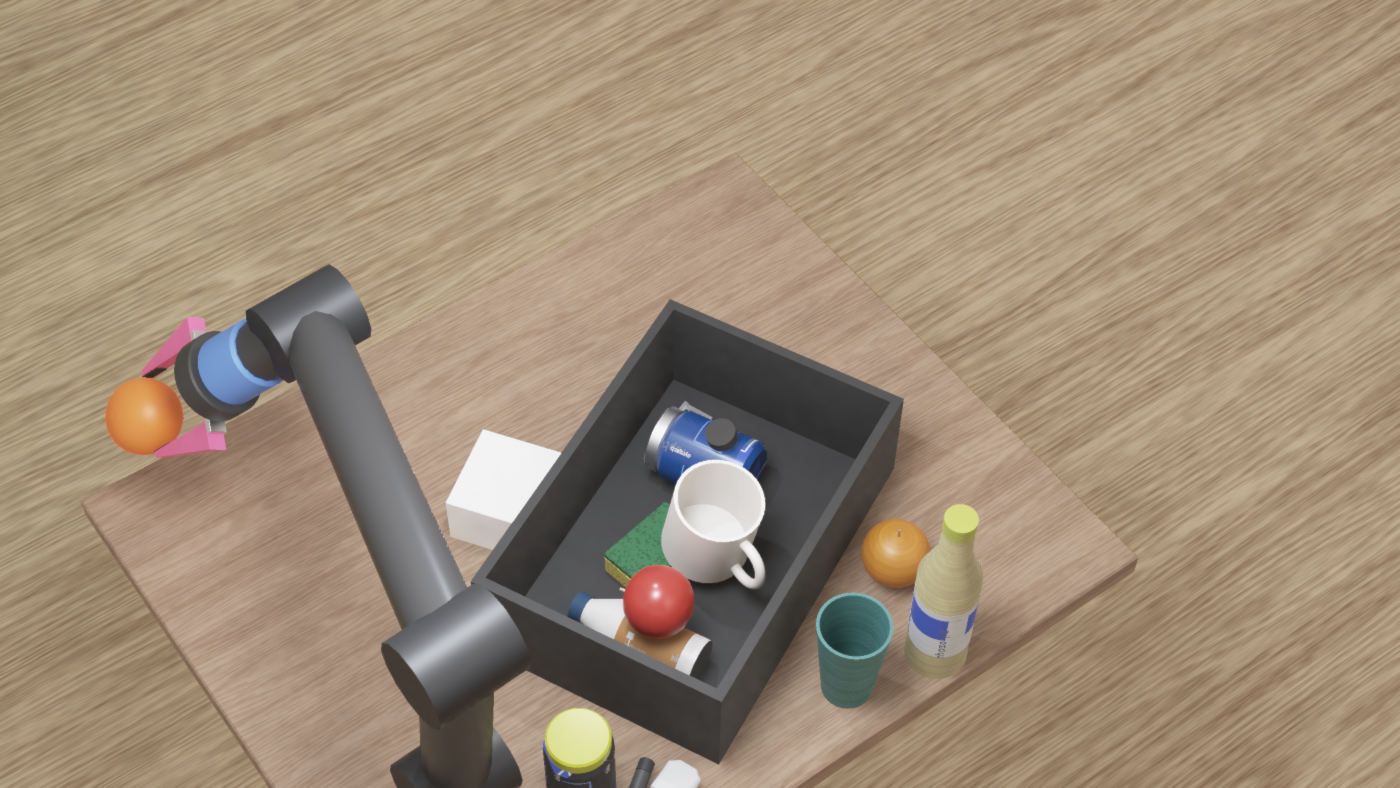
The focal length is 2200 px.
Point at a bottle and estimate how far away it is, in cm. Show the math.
Location: (945, 598)
Opposite edges: (915, 585), (979, 597)
Size in the image = √((979 - 915)² + (597 - 585)²) = 65 px
True size ≈ 5.8 cm
Distance from the camera = focal length · true size / size in the image = 2200 · 5.8 / 65 = 196.3 cm
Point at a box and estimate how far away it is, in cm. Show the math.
Location: (495, 487)
Opposite edges: (470, 542), (521, 441)
Size in the image = √((521 - 470)² + (542 - 441)²) = 113 px
True size ≈ 11.1 cm
Distance from the camera = focal length · true size / size in the image = 2200 · 11.1 / 113 = 216.1 cm
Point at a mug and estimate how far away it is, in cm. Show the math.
Location: (715, 524)
Opposite edges: (713, 460), (713, 582)
Size in the image = 582 - 460 = 122 px
True size ≈ 11.7 cm
Distance from the camera = focal length · true size / size in the image = 2200 · 11.7 / 122 = 211.0 cm
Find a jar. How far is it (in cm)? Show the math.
Location: (579, 751)
Opposite edges: (543, 748), (614, 748)
Size in the image = 614 - 543 = 71 px
True size ≈ 6.2 cm
Distance from the camera = focal length · true size / size in the image = 2200 · 6.2 / 71 = 192.1 cm
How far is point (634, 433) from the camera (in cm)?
224.9
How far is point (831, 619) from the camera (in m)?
2.033
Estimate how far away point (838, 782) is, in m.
2.937
